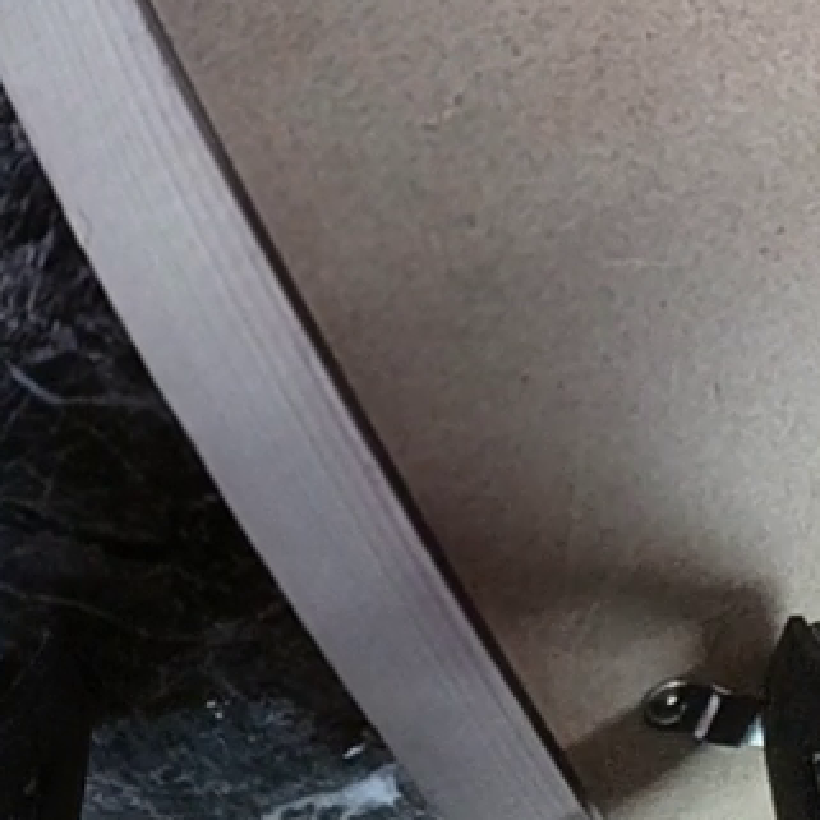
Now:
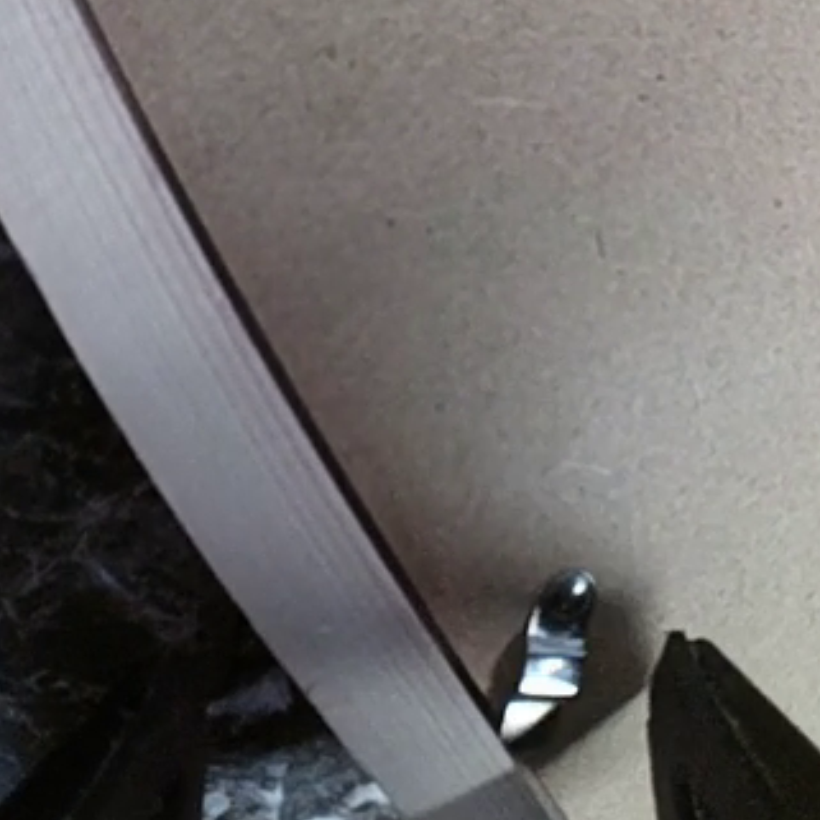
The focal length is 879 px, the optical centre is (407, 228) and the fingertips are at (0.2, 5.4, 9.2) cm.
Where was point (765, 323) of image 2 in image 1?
out of view
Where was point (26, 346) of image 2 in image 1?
[158, 488]
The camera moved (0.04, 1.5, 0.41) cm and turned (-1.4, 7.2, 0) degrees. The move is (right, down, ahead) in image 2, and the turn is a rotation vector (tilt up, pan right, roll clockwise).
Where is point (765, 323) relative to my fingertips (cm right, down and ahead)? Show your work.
Match in image 1: out of view, so can't triangulate
Estimated depth ≈ 10.1 cm
Right of the camera ≈ 4.4 cm
Down from the camera ≈ 1.2 cm
From the fingertips = (right, down, depth) - fingertips = (4.4, 1.2, 10.1) - (0.2, 5.4, 9.2) = (4.2, -4.2, 0.9) cm
Between the fingers? no
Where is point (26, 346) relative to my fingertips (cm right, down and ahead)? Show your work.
Match in image 1: (158, 488)
Lens distortion: significant, but it mostly cancels in the depth
Corrected for the turn = (158, 488) rotated by (1.4, -7.2, 0) degrees = (36, 476)
Parallax in y = 476 - 346 = 130 px
Pixels from centre = 476 - 228 = 248 px
Depth = (focal length × move down - pixels from centre × move ahead) / parallax = (879 × 1.5 - 248 × 0.41) / 130 = (1318.5 - 101.68) / 130 = 1216.82 / 130 = 9.4 cm
Right of the camera ≈ -4.4 cm
Down from the camera ≈ 1.4 cm
From the fingertips = (right, down, depth) - fingertips = (-4.4, 1.4, 9.4) - (0.2, 5.4, 9.2) = (-4.6, -4.0, 0.2) cm
Between the fingers? no
